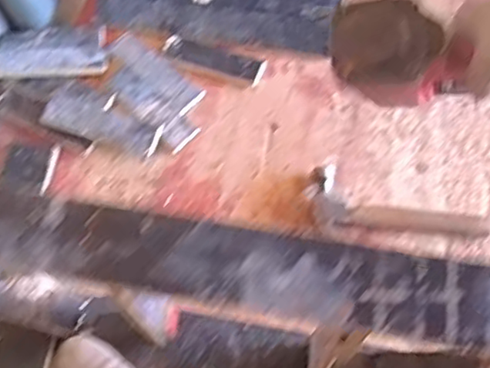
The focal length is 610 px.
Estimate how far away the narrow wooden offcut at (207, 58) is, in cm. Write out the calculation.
Endpoints: (161, 48), (262, 76)
Physical size ≈ 16.7 cm
Size in the image = sqrt((262 - 161)^2 + (76 - 48)^2) = 105 px
Distance = focal length * physical size / size in the image = 610 * 16.7 / 105 = 97.0 cm
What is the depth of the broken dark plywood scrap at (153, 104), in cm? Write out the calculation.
Endpoints: (112, 73), (188, 143)
Physical size ≈ 15.8 cm
Size in the image = sqrt((188 - 112)^2 + (143 - 73)^2) = 103 px
Distance = focal length * physical size / size in the image = 610 * 15.8 / 103 = 93.6 cm
